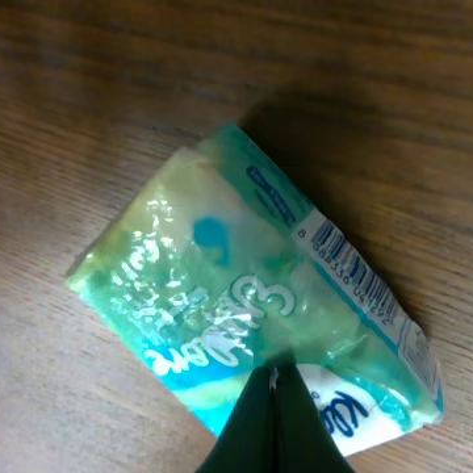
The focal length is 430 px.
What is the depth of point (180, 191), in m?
0.09
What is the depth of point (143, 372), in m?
0.14
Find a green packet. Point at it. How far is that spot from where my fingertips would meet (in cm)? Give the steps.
Where the fingertips would meet: at (275, 388), depth ≈ 9.5 cm
Green packet: at (224, 277), depth ≈ 8.6 cm
Ahead = object depth − fingertip depth = 8.6 − 9.5 = -0.9 cm
Right of the fingertips ≈ -1.0 cm
Down from the fingertips ≈ -2.6 cm
Straight-line distance = √(ahead² + right² + down²) = √((-0.9)² + (-1.0)² + (-2.6)²) = 2.9 cm
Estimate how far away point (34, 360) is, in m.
0.16
